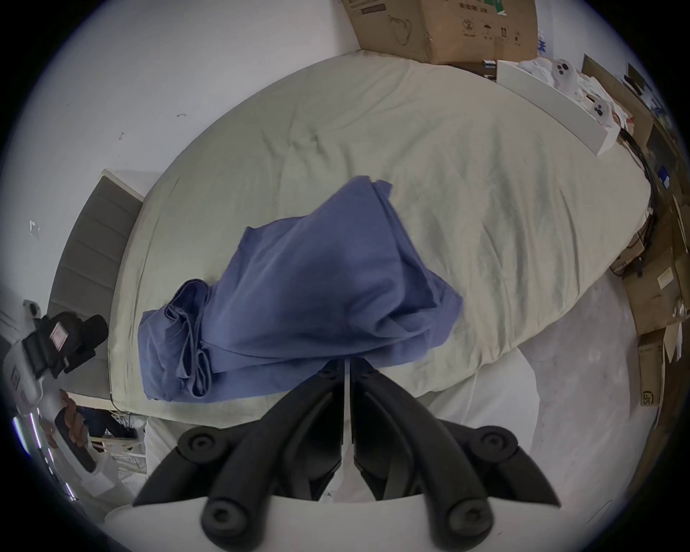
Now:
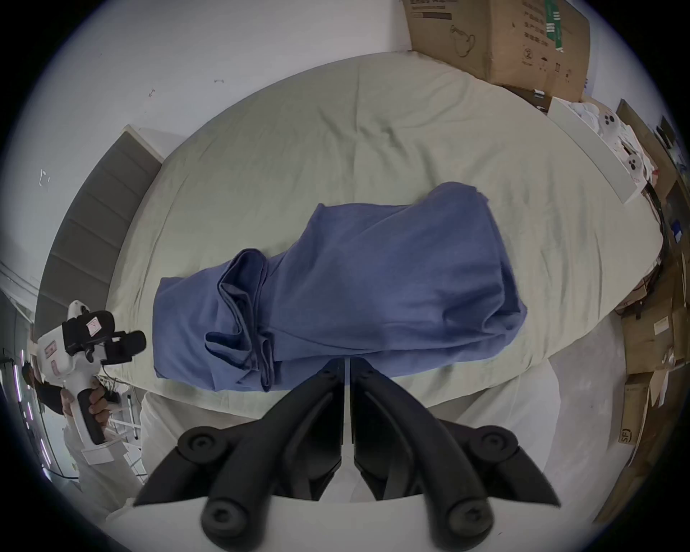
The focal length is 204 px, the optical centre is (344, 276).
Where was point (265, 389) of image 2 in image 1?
[216, 398]
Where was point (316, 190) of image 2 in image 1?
[251, 213]
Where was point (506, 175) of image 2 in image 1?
[438, 152]
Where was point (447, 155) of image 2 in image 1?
[371, 147]
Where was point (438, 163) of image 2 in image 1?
[357, 159]
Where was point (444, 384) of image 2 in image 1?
hidden
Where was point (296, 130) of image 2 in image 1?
[241, 156]
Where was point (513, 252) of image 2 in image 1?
[443, 236]
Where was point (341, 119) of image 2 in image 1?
[278, 137]
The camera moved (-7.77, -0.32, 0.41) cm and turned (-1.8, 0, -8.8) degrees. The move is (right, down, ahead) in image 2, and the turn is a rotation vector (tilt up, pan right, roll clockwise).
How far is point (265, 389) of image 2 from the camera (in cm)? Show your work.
In image 1: (216, 398)
Lens distortion: too large to triangulate
Depth ≈ 15.8 cm
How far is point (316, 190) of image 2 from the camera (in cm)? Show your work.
In image 1: (251, 213)
Lens distortion: too large to triangulate
Depth ≈ 24.8 cm
